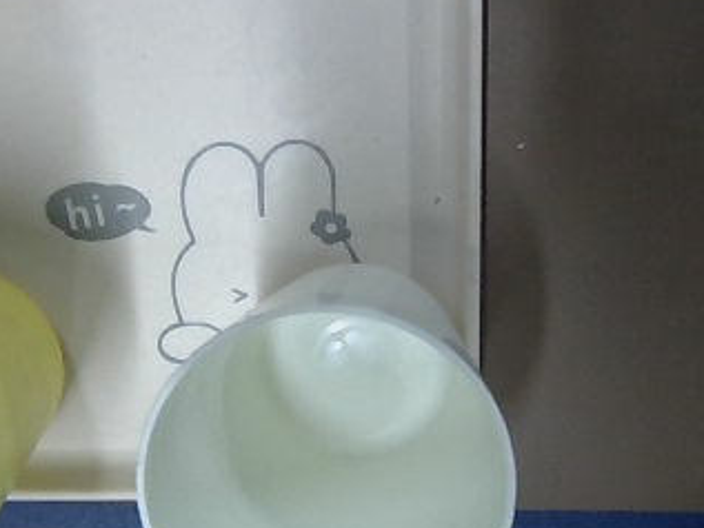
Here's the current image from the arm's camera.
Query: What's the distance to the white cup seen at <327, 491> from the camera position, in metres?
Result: 0.268 metres
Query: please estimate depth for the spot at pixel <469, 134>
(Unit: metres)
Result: 0.271 metres
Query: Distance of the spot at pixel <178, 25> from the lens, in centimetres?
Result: 27.3 centimetres
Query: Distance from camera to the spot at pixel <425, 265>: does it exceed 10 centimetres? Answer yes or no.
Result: yes
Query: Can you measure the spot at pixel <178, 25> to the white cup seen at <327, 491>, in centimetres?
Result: 12.7 centimetres
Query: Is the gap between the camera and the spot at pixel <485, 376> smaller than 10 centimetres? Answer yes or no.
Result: no
